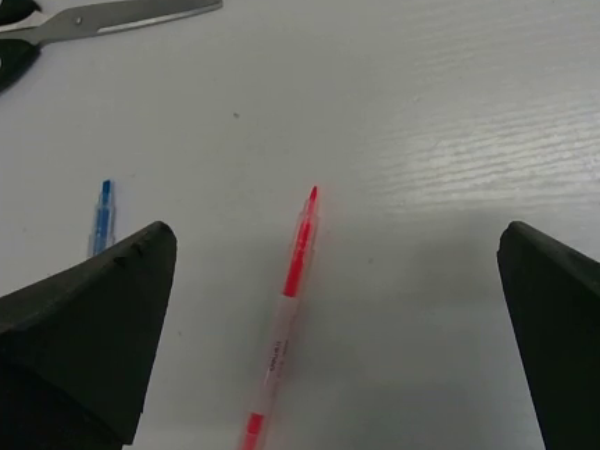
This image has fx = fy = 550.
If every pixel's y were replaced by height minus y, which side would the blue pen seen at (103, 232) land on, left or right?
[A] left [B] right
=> A
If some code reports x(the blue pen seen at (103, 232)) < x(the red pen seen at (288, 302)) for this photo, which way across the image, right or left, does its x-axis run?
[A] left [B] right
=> B
